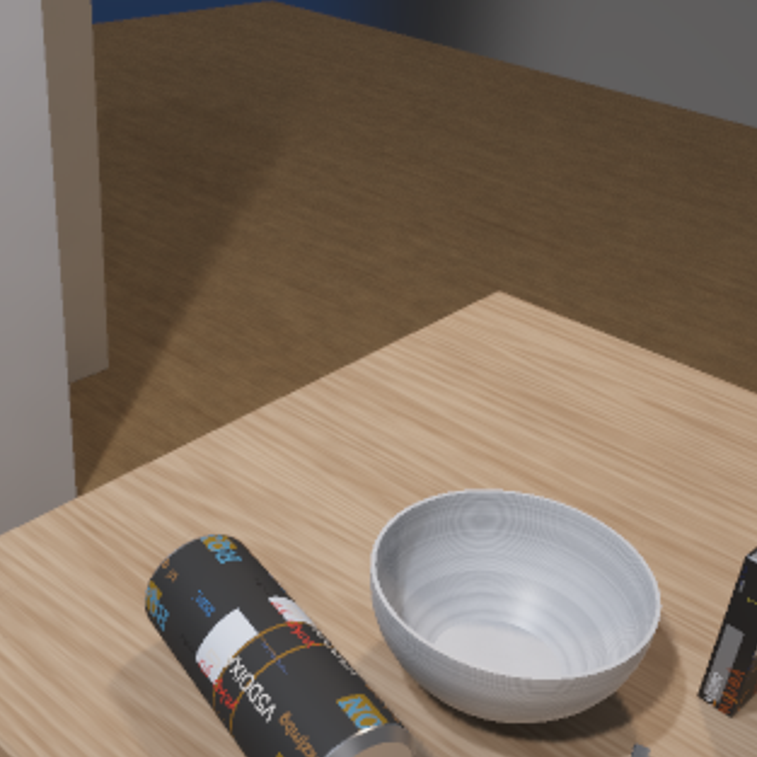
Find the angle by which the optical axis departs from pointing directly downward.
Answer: 61 degrees
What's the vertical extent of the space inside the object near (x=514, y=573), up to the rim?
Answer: 5.3 cm
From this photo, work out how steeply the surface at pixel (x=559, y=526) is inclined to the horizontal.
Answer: 82 degrees
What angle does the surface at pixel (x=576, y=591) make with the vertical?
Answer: 35 degrees
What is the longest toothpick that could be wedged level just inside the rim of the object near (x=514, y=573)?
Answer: 11.9 cm
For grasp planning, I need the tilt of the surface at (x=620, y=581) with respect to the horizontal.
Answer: 75 degrees
